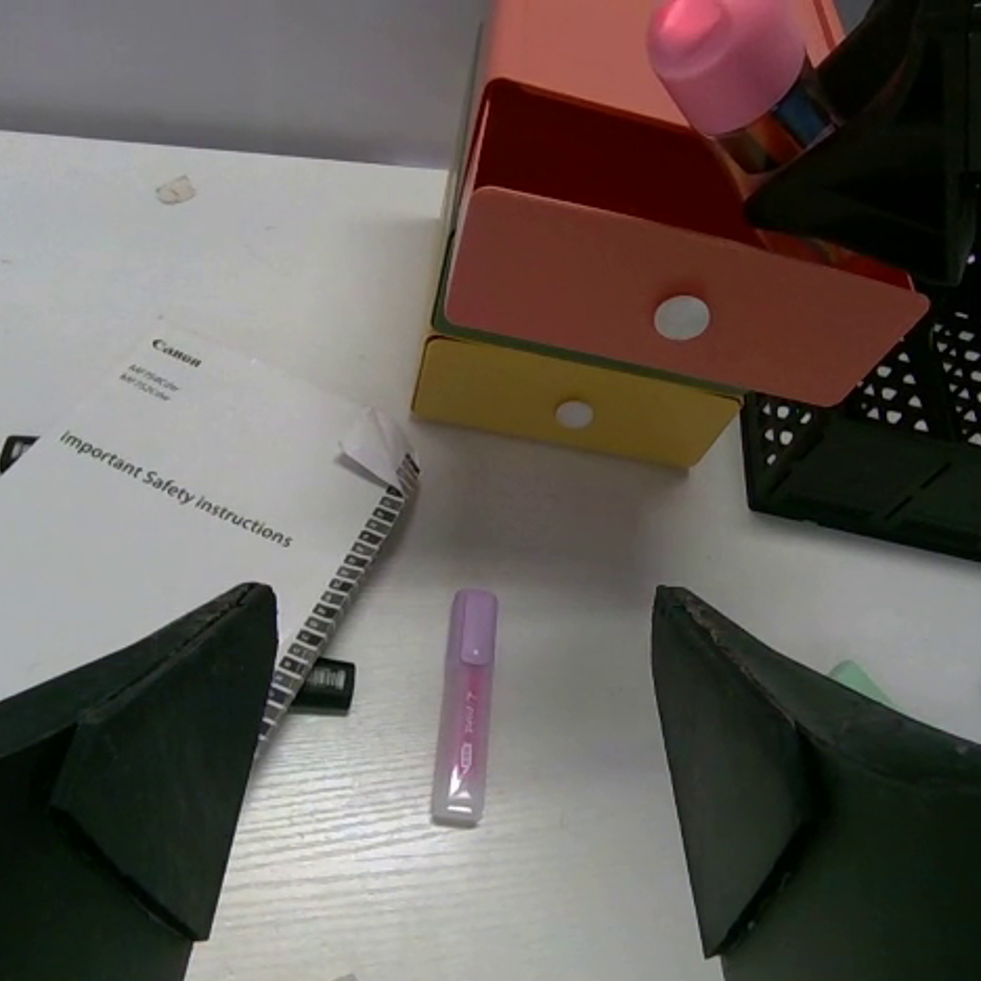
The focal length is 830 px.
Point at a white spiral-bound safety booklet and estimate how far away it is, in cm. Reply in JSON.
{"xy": [128, 525], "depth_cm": 40.2}
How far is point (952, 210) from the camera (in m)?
0.241
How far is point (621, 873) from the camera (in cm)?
38.7
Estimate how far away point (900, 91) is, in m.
0.223
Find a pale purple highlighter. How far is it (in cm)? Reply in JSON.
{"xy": [464, 703], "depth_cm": 40.1}
